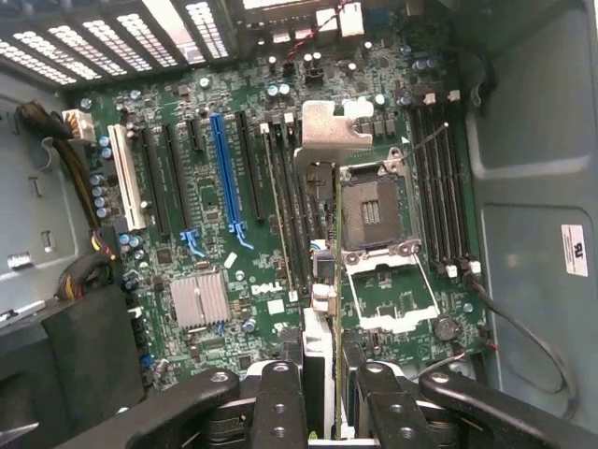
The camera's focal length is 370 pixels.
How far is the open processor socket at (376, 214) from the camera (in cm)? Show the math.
Actual size ≈ 8.6 cm
Endpoints: (369, 164), (384, 265)
Size in pixels = √((384 − 369)² + (265 − 164)²) = 102 px
Distance = focal length × actual size ÷ size in pixels = 370 × 8.6 ÷ 102 = 31.2 cm
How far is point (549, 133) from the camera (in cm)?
22.3
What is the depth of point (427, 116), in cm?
31.1
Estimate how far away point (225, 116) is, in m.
0.308
